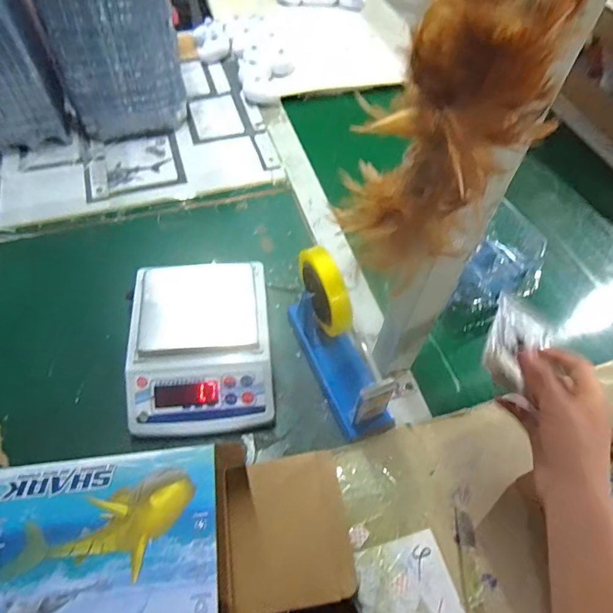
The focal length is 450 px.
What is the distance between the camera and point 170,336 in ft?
1.808

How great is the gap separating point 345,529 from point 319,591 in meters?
0.065

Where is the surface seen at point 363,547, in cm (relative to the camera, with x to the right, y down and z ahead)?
(6.1, 25.9, 47.9)

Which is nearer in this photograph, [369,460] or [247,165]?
[369,460]

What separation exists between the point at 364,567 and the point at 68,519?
29.4 centimetres

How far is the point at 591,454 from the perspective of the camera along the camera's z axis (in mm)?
366

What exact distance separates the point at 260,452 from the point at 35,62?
27.72 inches

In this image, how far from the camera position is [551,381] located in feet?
1.319

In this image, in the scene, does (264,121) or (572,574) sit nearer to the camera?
(572,574)

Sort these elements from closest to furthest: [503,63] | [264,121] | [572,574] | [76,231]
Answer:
[503,63], [572,574], [76,231], [264,121]

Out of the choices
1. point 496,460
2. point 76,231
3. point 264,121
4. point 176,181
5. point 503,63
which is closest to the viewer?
point 503,63

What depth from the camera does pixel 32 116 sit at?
0.781 metres

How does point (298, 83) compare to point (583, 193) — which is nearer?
point (583, 193)

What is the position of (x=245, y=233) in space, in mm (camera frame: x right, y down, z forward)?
(-103, -123, 751)

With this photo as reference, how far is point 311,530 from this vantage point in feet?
1.594

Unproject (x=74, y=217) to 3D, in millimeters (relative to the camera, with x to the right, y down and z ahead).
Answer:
(-383, -147, 736)

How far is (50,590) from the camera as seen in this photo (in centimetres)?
36.5

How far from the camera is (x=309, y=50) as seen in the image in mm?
1047

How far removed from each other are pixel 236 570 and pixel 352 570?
122mm

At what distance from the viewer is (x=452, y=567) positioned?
47.5 cm

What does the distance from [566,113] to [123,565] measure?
1152mm

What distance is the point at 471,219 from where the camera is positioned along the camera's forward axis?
35.5cm

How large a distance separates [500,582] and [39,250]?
0.755 metres
